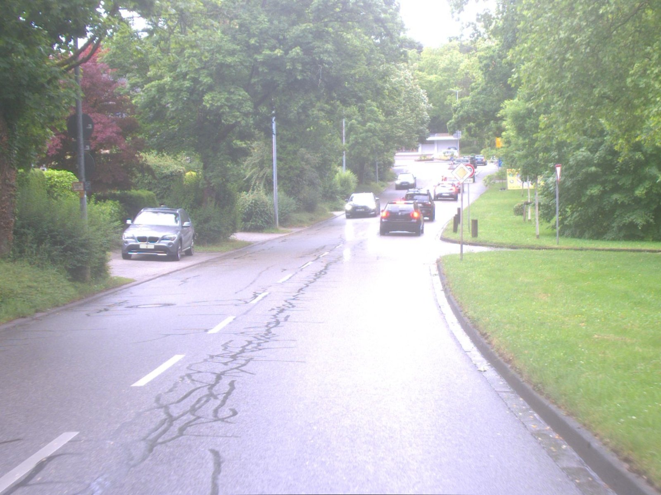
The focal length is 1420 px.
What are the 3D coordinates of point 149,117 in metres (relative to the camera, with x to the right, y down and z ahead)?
(-6.94, -4.95, 54.28)

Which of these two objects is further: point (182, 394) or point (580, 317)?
point (580, 317)

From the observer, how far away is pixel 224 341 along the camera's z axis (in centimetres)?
1824

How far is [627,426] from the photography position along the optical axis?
31.2 feet

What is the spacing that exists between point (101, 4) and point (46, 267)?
10742mm

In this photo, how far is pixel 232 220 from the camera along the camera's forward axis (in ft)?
168

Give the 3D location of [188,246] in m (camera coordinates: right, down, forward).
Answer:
(-4.33, -0.02, 43.04)

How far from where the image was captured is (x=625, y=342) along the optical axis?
50.3ft

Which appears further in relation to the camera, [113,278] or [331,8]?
[331,8]

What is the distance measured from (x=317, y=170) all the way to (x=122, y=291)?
45950 millimetres

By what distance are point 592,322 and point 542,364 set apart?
5170mm

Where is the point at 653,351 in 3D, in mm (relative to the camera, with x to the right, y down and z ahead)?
(3214, 1032, 14063)

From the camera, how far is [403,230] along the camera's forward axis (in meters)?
59.7

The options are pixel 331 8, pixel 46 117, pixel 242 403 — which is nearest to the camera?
pixel 242 403

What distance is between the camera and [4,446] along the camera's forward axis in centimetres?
997

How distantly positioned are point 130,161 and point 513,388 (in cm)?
3874

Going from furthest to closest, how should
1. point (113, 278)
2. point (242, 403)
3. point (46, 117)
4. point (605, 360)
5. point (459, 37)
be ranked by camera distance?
point (459, 37) → point (113, 278) → point (46, 117) → point (605, 360) → point (242, 403)

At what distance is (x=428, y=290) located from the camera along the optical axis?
29.5 metres

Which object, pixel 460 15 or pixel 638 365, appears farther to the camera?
pixel 460 15

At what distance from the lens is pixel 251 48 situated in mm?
47809

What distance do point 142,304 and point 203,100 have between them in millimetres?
26091

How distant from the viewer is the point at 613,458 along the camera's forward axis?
873cm

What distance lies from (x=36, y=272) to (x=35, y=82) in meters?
3.64
